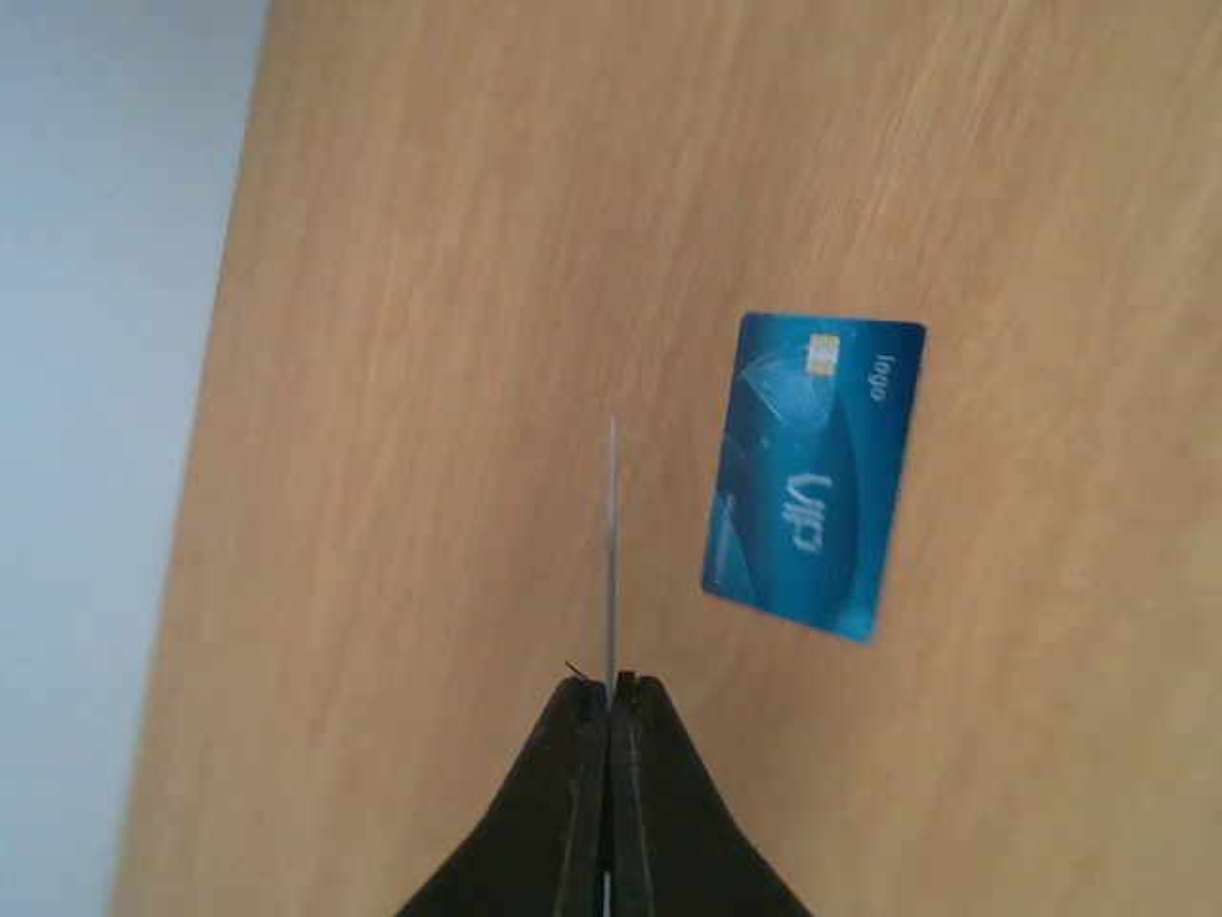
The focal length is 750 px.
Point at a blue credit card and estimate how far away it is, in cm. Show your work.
Location: (825, 386)
Edges: (787, 617), (834, 319)
Size in pixels = √((834 − 787)² + (617 − 319)²) = 302 px
Actual size ≈ 8.3 cm
Distance = focal length × actual size ÷ size in pixels = 750 × 8.3 ÷ 302 = 20.6 cm
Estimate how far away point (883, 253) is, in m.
0.19
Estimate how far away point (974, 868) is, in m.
0.18
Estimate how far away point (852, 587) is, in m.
0.20
